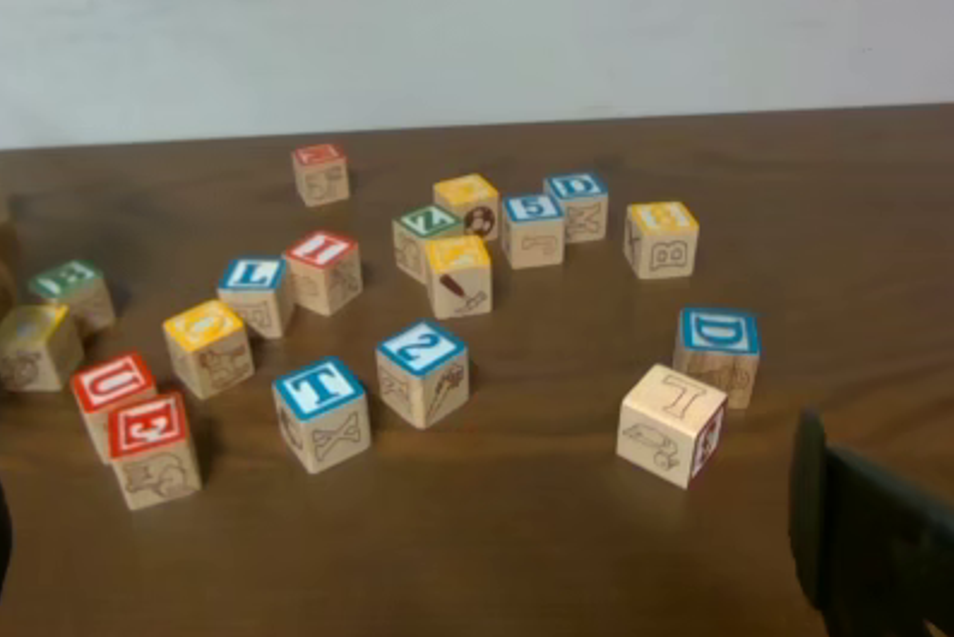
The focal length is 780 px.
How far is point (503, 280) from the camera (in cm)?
43.2
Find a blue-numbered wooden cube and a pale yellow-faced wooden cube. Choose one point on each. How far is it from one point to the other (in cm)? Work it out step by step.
Blue-numbered wooden cube: at (318, 395), depth ≈ 31.7 cm
Pale yellow-faced wooden cube: at (671, 407), depth ≈ 29.8 cm
Offset in the image plane ≈ 13.7 cm
Depth offset = 31.7 - 29.8 = 1.9 cm
Total distance = √(offset in the image plane² + depth offset²) = √(13.7² + 1.9²) = 13.8 cm
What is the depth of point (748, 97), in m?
0.604
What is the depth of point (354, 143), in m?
0.607
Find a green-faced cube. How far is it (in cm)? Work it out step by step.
Location: (73, 284)
Edge pixels: (52, 270), (113, 322)
Size in the image = √((113 - 52)² + (322 - 270)²) = 80 px
Real size ≈ 4.1 cm
Distance = focal length × real size / size in the image = 780 × 4.1 / 80 = 40.0 cm
